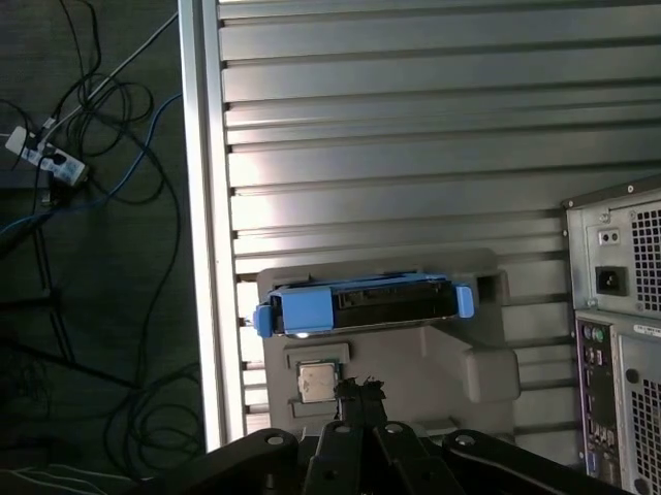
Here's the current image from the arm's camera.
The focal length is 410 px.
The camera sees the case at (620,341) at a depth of 12 in.
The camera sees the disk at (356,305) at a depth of 9 in.
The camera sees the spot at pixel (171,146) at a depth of 47 in.
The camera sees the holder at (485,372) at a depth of 9 in.
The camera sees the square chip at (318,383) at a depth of 14 in.
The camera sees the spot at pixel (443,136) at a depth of 15 in.
